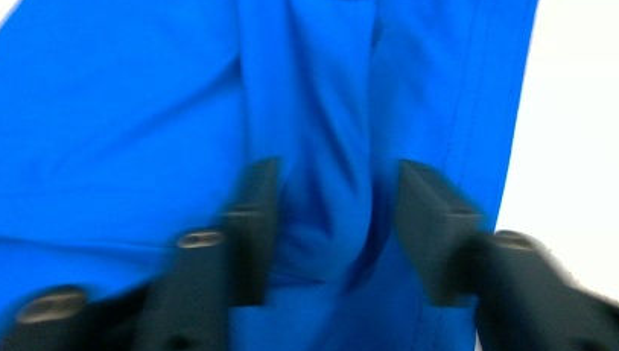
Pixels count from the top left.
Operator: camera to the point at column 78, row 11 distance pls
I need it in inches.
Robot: around 5.4 inches
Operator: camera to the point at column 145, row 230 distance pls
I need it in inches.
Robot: around 4.0 inches
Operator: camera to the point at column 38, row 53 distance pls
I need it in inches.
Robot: around 5.1 inches
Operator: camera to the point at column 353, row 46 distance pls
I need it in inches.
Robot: around 4.6 inches
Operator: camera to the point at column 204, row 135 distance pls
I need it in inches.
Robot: around 4.5 inches
